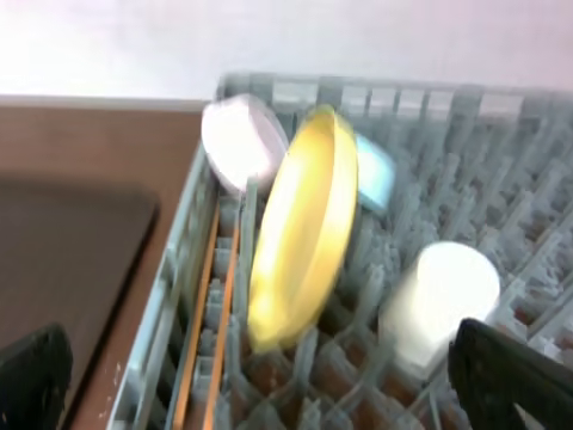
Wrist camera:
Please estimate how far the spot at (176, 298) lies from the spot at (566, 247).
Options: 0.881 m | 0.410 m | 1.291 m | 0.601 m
0.410 m
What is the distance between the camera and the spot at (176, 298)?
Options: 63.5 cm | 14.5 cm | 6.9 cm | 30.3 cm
30.3 cm
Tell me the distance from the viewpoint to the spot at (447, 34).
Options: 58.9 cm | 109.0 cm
58.9 cm
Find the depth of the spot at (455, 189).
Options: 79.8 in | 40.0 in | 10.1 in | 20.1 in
20.1 in
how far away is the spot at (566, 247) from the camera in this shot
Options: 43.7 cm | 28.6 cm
43.7 cm
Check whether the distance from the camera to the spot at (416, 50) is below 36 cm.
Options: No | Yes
No
